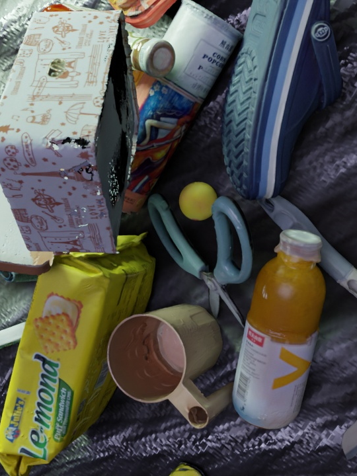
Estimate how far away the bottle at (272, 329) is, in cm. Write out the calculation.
Edge pixels: (302, 230), (261, 427)
Actual size ≈ 18.8 cm
Size in the image = √((302 - 261)² + (427 - 230)²) = 201 px
Focal length ≈ 610 px
Distance from the camera = focal length · actual size / size in the image = 610 · 18.8 / 201 = 57.1 cm
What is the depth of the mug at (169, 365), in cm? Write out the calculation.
Edge pixels: (115, 383), (233, 384)
Actual size ≈ 11.7 cm
Size in the image = √((233 - 115)² + (384 - 383)²) = 118 px
Distance from the camera = focal length · actual size / size in the image = 610 · 11.7 / 118 = 60.5 cm
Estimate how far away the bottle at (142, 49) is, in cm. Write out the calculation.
Edge pixels: (42, 9), (174, 65)
Actual size ≈ 14.5 cm
Size in the image = √((174 - 42)² + (65 - 9)²) = 143 px
Distance from the camera = focal length · actual size / size in the image = 610 · 14.5 / 143 = 61.9 cm
